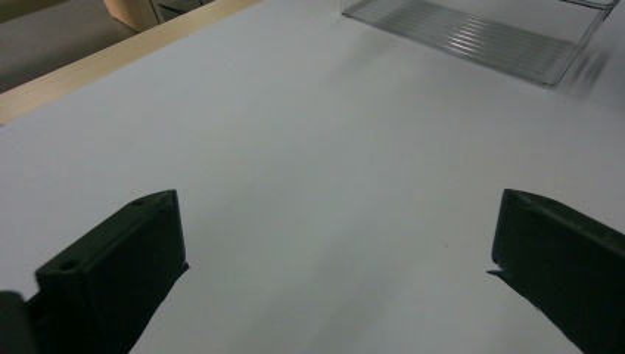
From this vantage point, how far off is the point at <165, 61>?
a: 34.7 centimeters
b: 22.0 centimeters
a
Checking: how far is the point at <280, 73> from my camera right now?
a: 110.5 centimeters
b: 18.0 centimeters
c: 60.3 centimeters
d: 32.9 centimeters
d
How far from the camera would you say the point at <613, 189> is?
a: 23.1 centimeters
b: 40.4 centimeters
a
Please tell me the depth of the point at <155, 151> as seen from the camera.
a: 18.7 centimeters
b: 37.1 centimeters
c: 26.3 centimeters
c
Find the real distance, not the image one, between the point at <252, 188> and the point at <114, 81>.
a: 20.8 centimeters
b: 31.5 centimeters
c: 13.8 centimeters
d: 9.1 centimeters
a
depth of the point at <252, 188>
a: 42.2 centimeters
b: 23.9 centimeters
b
is the camera less than 14 centimeters away from the point at <114, 81>
a: Yes
b: No
b
